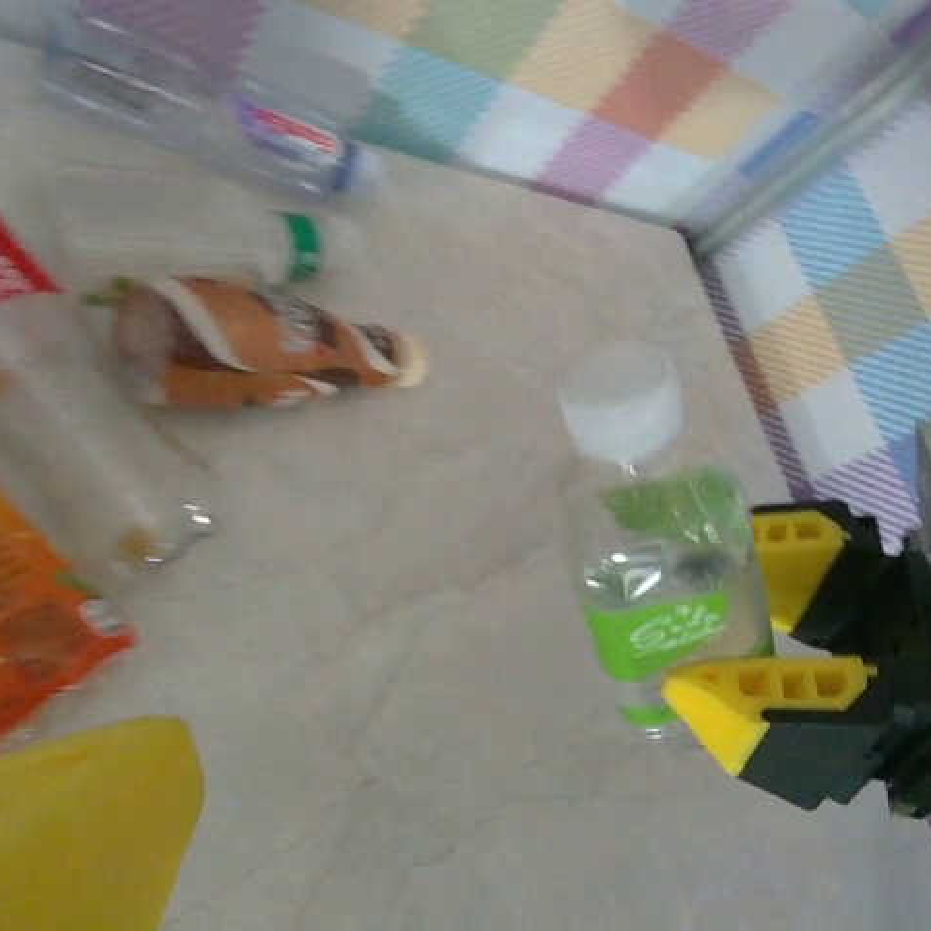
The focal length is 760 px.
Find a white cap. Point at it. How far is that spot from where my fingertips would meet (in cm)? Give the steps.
Where the fingertips would meet: at (579, 756), depth ≈ 9.3 cm
White cap: at (619, 398), depth ≈ 19.8 cm
Ahead = object depth − fingertip depth = 19.8 − 9.3 = 10.5 cm
Right of the fingertips ≈ 1.1 cm
Down from the fingertips ≈ -5.3 cm
Total distance = √(ahead² + right² + down²) = √(10.5² + 1.1² + (-5.3)²) = 11.8 cm
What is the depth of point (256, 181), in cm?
45.3
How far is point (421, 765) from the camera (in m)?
0.384
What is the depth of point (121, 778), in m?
0.078
